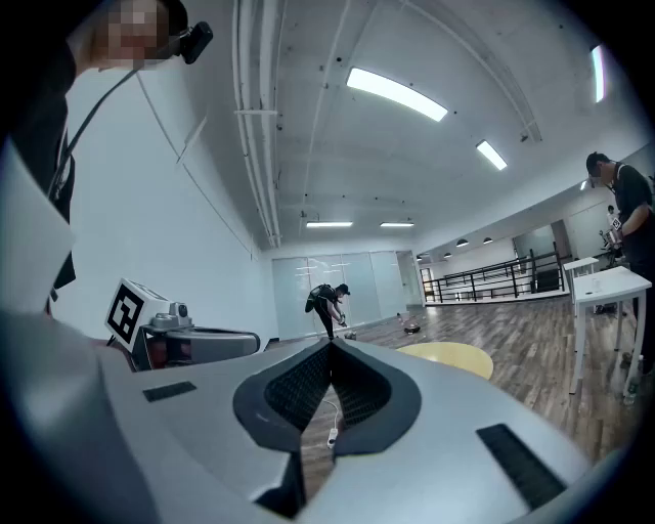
camera to the point at (288, 166) distance pls
I need it in metres.
2.9
Compare the depth of the point at (408, 280) and the point at (260, 143). Which is farther?
point at (408, 280)
If I'm looking through this camera, how far away is the point at (227, 284)? I need it in metres.
1.7
Does the point at (373, 291) fall at a range of less than 9 m from the camera? (Y/N)
Y
Estimate how far the point at (227, 284) lies from the point at (408, 280) in the physical scene. I need it in metres.
6.1
Please estimate how far the point at (373, 291) lies from the point at (288, 166). I need it in metres.
4.3
Need depth of the point at (413, 192) from the camera. I need it in metres.
4.1
How far away from the viewer does the point at (342, 211) sit? I need it in metres.
4.6
